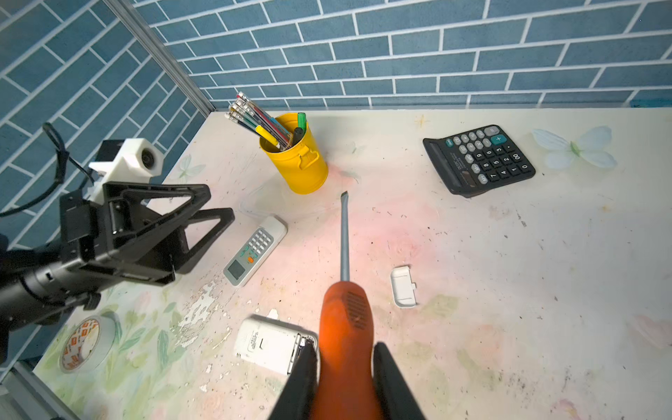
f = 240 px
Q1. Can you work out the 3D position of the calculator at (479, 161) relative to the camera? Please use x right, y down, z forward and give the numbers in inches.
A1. (9.0, -3.6, 15.5)

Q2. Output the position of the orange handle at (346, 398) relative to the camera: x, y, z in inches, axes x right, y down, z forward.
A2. (0.1, 1.9, 2.7)

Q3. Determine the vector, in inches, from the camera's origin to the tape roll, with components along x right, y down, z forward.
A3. (-18.8, 8.8, 17.4)

